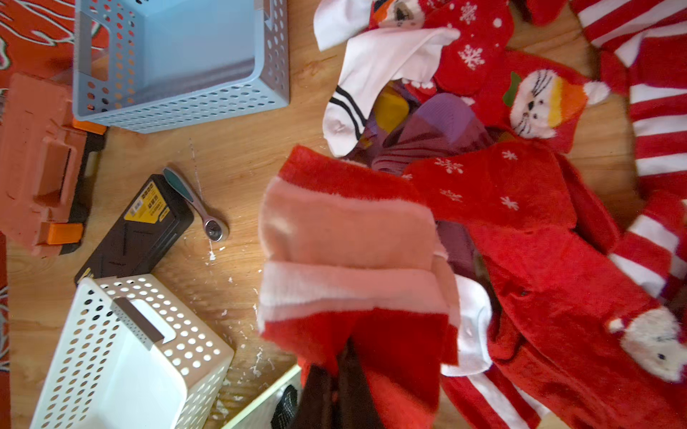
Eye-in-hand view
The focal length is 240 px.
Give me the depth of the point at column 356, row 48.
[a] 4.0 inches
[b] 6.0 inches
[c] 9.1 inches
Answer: [c]
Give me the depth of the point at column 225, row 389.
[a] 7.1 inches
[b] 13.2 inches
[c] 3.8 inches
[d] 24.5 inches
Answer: [b]
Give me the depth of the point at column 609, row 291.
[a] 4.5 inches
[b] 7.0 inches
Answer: [b]
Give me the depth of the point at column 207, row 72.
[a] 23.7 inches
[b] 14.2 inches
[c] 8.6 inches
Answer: [b]
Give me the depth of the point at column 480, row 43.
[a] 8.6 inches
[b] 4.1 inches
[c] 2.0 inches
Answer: [a]
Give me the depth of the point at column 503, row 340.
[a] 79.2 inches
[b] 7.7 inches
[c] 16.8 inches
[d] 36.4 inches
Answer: [b]
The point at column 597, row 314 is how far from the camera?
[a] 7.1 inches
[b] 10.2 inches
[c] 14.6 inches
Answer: [a]
